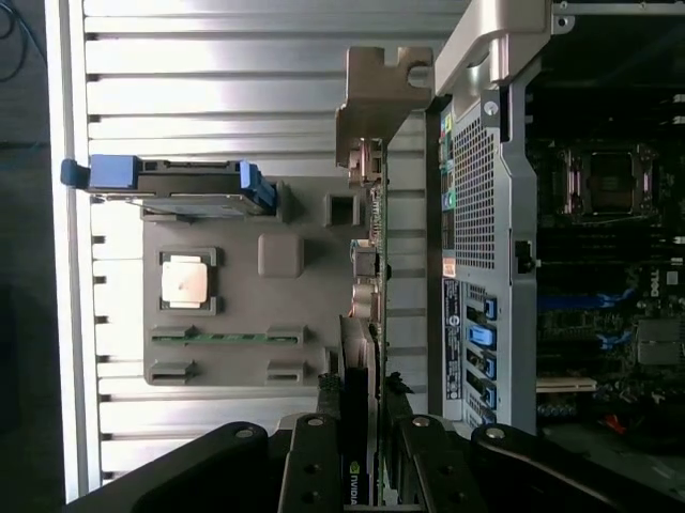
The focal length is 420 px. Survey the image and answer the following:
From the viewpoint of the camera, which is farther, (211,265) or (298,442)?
(211,265)

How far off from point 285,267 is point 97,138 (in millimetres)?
278

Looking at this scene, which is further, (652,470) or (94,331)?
(94,331)

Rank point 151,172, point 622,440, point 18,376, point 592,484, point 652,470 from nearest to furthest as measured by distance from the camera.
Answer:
point 592,484
point 151,172
point 652,470
point 622,440
point 18,376

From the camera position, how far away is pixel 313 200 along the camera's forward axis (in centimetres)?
41.6

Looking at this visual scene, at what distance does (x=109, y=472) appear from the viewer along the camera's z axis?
0.42m

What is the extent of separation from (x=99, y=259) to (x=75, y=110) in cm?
14.8

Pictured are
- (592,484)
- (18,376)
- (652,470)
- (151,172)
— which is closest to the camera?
(592,484)

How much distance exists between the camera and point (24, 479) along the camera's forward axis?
4.789ft

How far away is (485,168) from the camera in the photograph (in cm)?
29.7

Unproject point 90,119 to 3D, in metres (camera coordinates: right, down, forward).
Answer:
(-0.250, -0.142, 0.414)

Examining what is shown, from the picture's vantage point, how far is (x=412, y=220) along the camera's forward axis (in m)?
0.42

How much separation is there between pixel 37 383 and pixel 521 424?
170.5 cm

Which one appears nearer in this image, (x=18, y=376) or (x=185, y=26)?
(x=185, y=26)

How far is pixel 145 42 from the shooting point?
0.41 m

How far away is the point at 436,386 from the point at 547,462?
342mm

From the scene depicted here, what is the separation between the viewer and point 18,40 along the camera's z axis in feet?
4.70

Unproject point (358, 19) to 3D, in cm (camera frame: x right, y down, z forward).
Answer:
(1.6, -24.1, 41.6)

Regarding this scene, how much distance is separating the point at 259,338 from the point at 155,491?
0.33 metres

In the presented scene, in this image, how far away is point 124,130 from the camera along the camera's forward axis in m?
0.41

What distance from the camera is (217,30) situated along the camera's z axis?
414 mm

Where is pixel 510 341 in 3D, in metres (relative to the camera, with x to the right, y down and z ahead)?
(0.104, 0.050, 0.260)

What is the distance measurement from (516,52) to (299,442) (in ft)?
0.86
